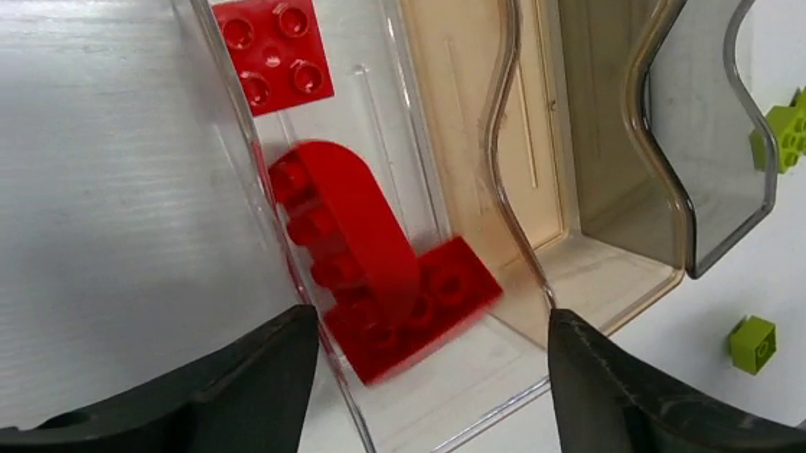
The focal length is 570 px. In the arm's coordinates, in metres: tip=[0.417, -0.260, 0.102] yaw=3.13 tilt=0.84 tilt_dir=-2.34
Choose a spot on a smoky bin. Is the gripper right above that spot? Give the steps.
Smoky bin: at (678, 78)
Going straight down, the gripper lands at: (354, 276)
Offset right in the picture ≈ 0.200 m
Offset up in the picture ≈ 0.059 m
Picture right, in the arm's axes = (cos(yaw), sin(yaw)) = (cos(3.13), sin(3.13)) = (-1.000, 0.012)
Picture up, in the arm's axes = (-sin(yaw), cos(yaw)) = (-0.012, -1.000)
Move = offset right * picture right + offset up * picture up = 0.200 * (-1.000, 0.012) + 0.059 * (-0.012, -1.000) = (-0.201, -0.057) m
New position = tip + move = (0.417, -0.260) + (-0.201, -0.057) = (0.216, -0.317) m
Distance to move = sqrt((-0.201)^2 + (-0.057)^2) = 0.209 m
Lined up (within 0.02 m)? 0.209 >= 0.02, so no
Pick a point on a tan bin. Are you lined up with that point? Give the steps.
Tan bin: at (505, 121)
Going straight down, the gripper lands at: (354, 276)
Offset right in the picture ≈ 0.097 m
Offset up in the picture ≈ 0.041 m
Picture right, in the arm's axes = (cos(yaw), sin(yaw)) = (cos(3.13), sin(3.13)) = (-1.000, 0.012)
Picture up, in the arm's axes = (-sin(yaw), cos(yaw)) = (-0.012, -1.000)
Move = offset right * picture right + offset up * picture up = 0.097 * (-1.000, 0.012) + 0.041 * (-0.012, -1.000) = (-0.097, -0.040) m
New position = tip + move = (0.417, -0.260) + (-0.097, -0.040) = (0.320, -0.300) m
Distance to move = sqrt((-0.097)^2 + (-0.040)^2) = 0.105 m
Lined up (within 0.02 m)? 0.105 >= 0.02, so no
